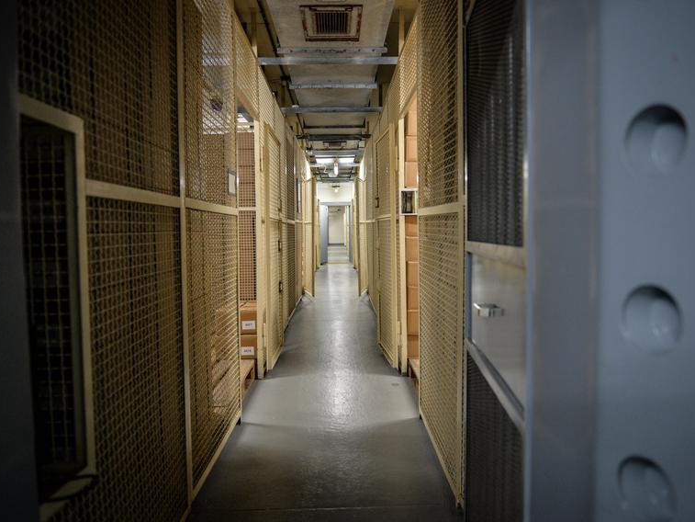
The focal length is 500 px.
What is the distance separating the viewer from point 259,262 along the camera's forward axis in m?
4.52

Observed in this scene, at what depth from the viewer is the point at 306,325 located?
6938 millimetres

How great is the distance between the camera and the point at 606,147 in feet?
2.67

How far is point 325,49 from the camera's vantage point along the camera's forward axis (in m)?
4.44

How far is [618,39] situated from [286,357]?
4.88m

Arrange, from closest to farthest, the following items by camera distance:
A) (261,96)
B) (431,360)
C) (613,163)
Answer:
1. (613,163)
2. (431,360)
3. (261,96)

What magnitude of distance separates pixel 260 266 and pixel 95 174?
10.1ft

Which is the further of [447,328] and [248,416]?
[248,416]

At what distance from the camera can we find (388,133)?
15.9 ft

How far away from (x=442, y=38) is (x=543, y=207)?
1800 millimetres

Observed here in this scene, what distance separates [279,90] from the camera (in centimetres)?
710

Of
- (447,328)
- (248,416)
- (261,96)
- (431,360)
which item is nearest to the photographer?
(447,328)

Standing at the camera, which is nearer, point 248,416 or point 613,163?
point 613,163

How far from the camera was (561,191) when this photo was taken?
90cm

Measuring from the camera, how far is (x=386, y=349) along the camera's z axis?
5.19m

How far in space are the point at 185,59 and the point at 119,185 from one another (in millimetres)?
1001

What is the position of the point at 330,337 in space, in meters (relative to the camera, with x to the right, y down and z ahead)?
(-0.20, 0.96, 6.22)

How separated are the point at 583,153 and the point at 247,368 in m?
3.90

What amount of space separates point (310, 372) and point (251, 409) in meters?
1.02

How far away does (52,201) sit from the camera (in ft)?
4.30

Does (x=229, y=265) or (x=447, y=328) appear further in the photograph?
(x=229, y=265)

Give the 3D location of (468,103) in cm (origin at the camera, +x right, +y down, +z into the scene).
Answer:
(48, -62, 195)

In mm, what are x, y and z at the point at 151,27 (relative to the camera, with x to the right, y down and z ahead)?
(-745, -887, 1913)
